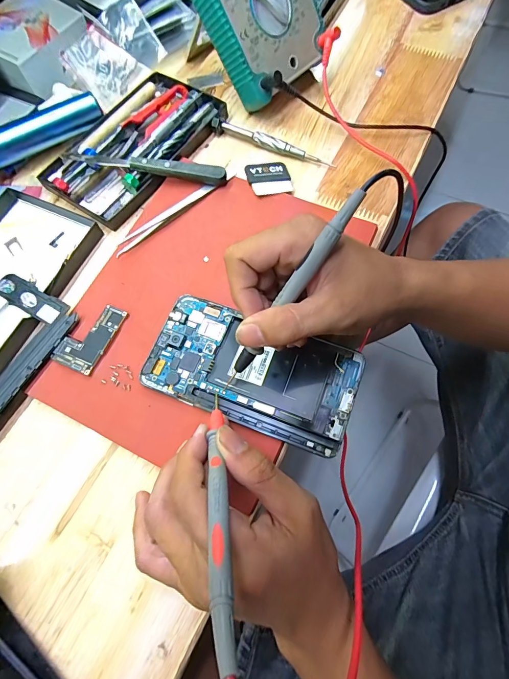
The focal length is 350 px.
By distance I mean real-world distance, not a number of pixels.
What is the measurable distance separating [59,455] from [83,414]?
0.109 ft

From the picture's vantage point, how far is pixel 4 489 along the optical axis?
0.802 feet

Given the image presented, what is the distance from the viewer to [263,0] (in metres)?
0.308

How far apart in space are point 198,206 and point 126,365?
0.506 feet

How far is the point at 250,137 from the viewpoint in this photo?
342 millimetres

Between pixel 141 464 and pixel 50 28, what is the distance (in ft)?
1.474

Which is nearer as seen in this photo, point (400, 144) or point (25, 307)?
point (25, 307)

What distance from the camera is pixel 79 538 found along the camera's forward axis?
0.753 ft

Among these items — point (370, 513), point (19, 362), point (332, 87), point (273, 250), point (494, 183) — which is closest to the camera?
point (273, 250)

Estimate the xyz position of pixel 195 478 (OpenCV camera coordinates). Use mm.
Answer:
(-30, 72, 180)

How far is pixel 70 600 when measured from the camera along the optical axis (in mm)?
217

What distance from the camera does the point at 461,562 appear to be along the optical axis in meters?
0.360

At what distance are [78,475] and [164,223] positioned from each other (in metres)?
0.212

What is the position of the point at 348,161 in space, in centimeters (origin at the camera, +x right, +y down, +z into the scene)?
(8.8, -16.8, 33.1)

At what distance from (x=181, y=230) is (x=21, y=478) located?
226 mm

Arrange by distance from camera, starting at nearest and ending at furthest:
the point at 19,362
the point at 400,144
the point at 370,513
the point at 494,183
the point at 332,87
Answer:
the point at 19,362 → the point at 400,144 → the point at 332,87 → the point at 370,513 → the point at 494,183

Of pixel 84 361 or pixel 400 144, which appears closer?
pixel 84 361

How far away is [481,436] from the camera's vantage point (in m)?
0.414

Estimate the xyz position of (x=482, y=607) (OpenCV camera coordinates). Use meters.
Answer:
(0.215, 0.252, 0.331)

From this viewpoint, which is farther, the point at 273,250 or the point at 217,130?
the point at 217,130

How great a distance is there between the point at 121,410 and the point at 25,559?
10.9 cm

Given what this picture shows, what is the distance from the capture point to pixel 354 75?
0.375 meters

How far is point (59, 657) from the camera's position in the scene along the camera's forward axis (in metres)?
0.206
